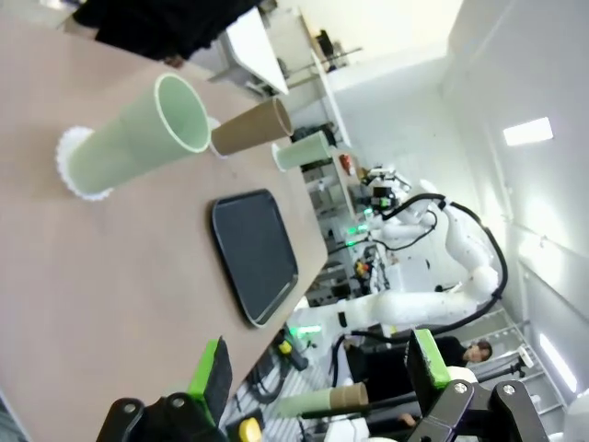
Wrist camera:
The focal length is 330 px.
[request] Need depth of the point at (253, 378) from the camera. Report lengths in m. Format: JSON
[reply] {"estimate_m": 0.80}
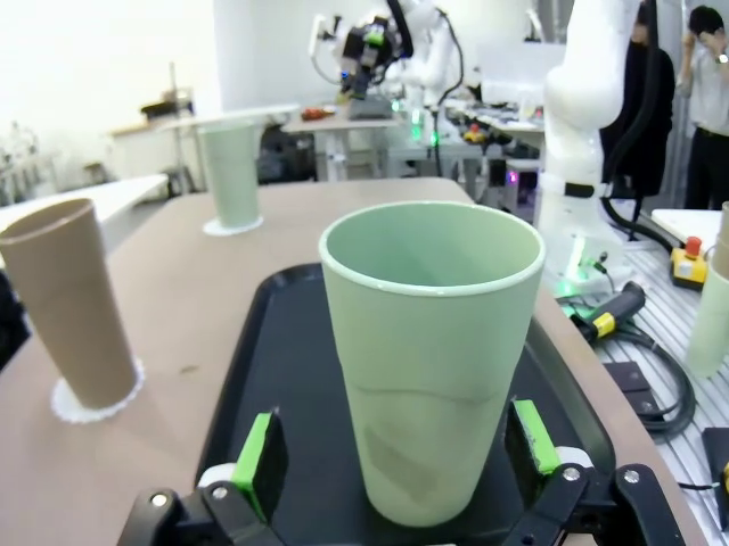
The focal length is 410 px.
[request] Need depth of the point at (366, 266) from the camera. Report lengths in m. Format: JSON
[reply] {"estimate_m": 0.19}
